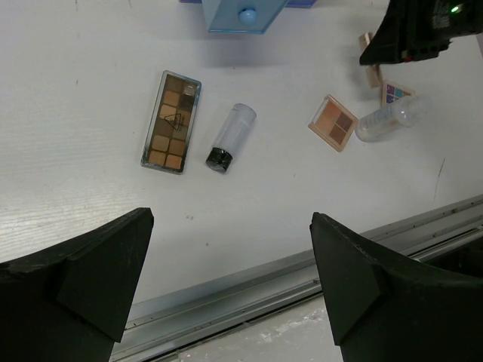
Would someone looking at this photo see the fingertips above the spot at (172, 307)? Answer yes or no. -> Yes.
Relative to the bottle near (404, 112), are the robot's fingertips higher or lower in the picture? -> Lower.
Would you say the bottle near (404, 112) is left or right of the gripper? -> Right.
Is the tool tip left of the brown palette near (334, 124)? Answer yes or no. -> Yes.
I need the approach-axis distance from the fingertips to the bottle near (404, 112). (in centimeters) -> 25 cm.
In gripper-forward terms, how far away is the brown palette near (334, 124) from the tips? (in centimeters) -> 29 cm.
